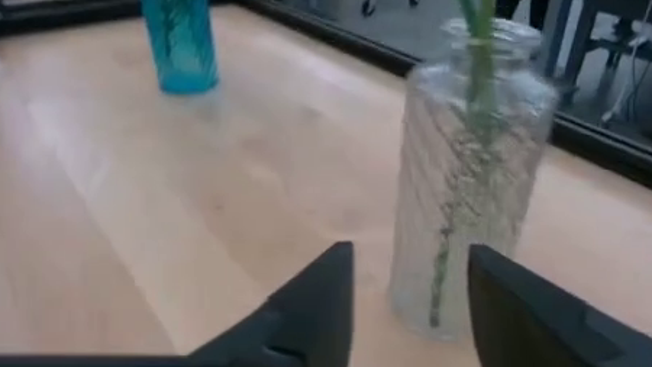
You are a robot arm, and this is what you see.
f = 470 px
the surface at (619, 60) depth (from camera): 99.9 inches
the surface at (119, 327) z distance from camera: 8.8 inches
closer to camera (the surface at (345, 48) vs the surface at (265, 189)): The surface at (265, 189)
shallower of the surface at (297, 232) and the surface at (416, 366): The surface at (416, 366)
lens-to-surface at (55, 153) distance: 13.8 inches
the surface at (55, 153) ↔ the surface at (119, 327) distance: 7.2 inches
